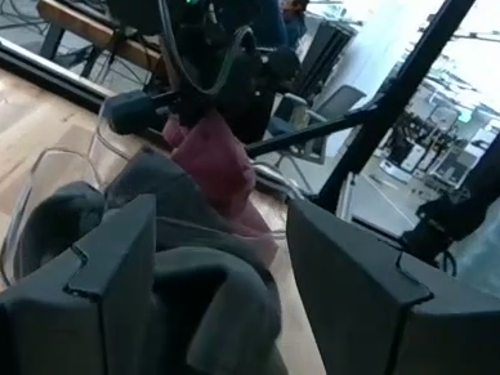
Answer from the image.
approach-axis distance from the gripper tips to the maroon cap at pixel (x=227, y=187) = 252 mm
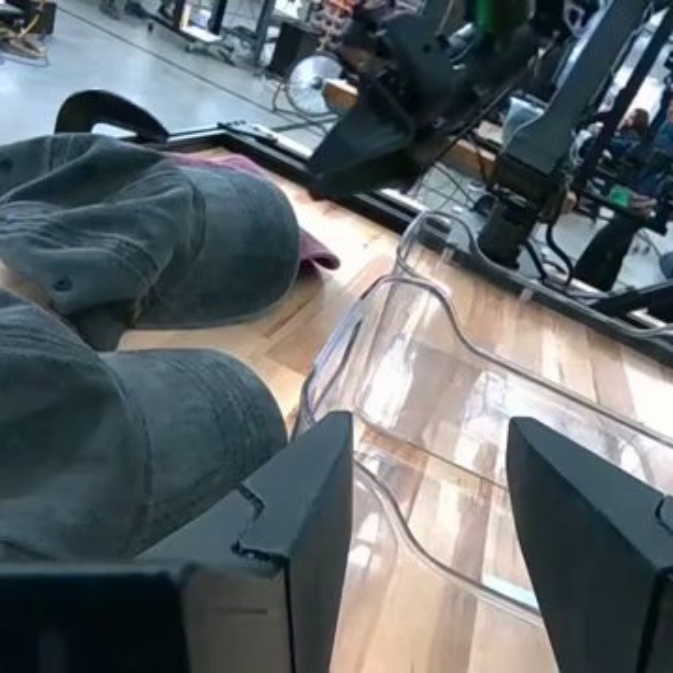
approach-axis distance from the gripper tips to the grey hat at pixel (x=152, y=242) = 268 mm
